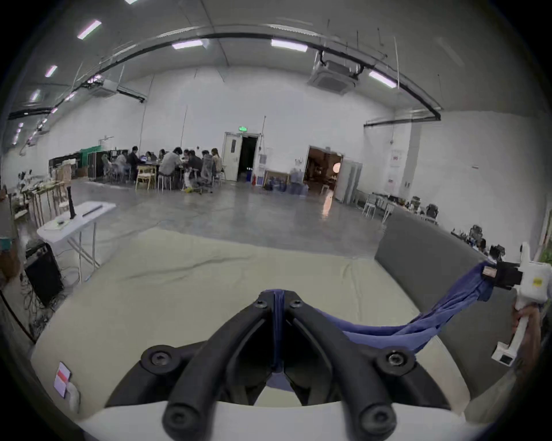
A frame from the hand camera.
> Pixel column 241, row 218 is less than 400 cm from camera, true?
yes
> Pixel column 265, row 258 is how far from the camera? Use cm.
Close to 106 cm.
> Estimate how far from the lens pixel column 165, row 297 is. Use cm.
I'd say 58 cm.
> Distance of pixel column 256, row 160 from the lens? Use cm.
About 625 cm from the camera.
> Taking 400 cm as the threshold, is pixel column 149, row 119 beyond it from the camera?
yes
